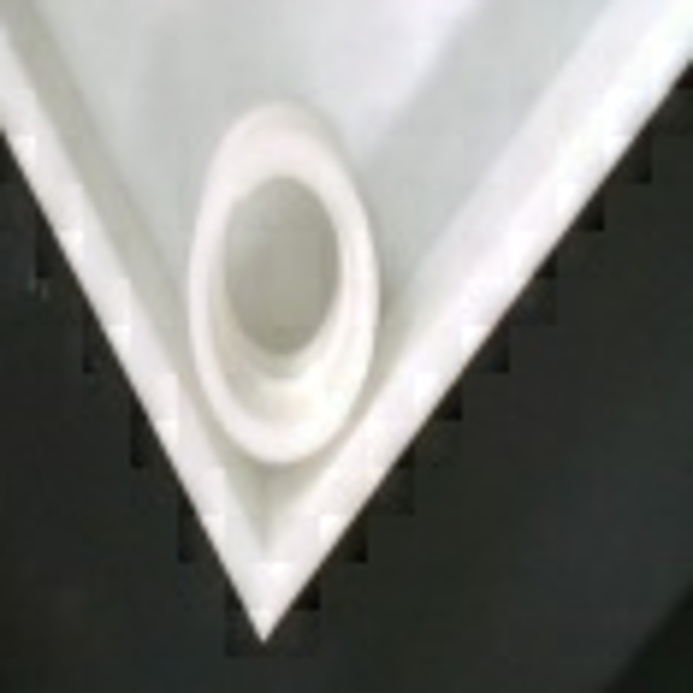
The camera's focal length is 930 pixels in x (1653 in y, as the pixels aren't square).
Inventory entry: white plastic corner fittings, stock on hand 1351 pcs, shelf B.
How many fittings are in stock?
There are 1351 pcs in stock.

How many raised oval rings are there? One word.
One

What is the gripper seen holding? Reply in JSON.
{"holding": null}

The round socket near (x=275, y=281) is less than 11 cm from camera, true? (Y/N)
N

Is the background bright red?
No, it's dark.

